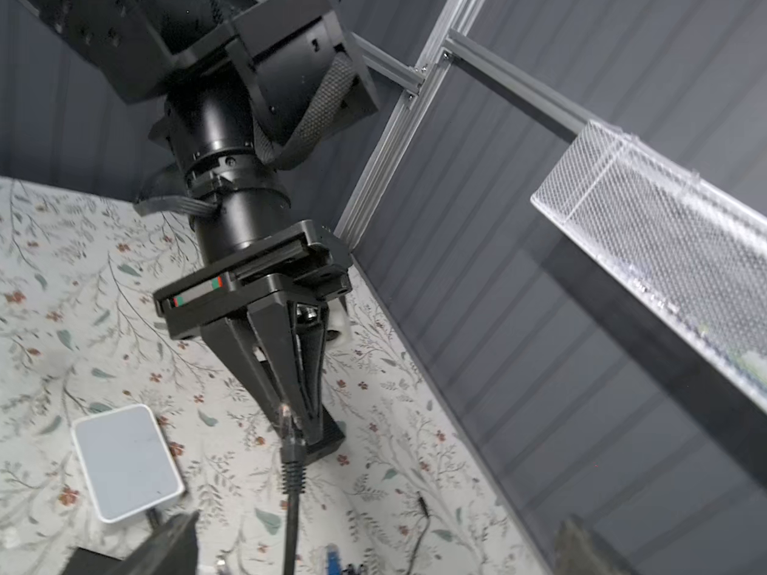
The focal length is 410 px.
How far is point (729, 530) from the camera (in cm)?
45.1
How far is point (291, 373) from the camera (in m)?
0.214
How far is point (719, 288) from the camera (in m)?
0.375
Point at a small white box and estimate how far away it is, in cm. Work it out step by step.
Position in the image: (127, 461)
Endpoints: (112, 410), (144, 513)
Span in pixels = √((144 - 112)² + (513 - 410)²) = 108 px
Real span ≈ 10.4 cm
Distance from the camera = focal length · real span / span in pixels = 410 · 10.4 / 108 = 39.5 cm
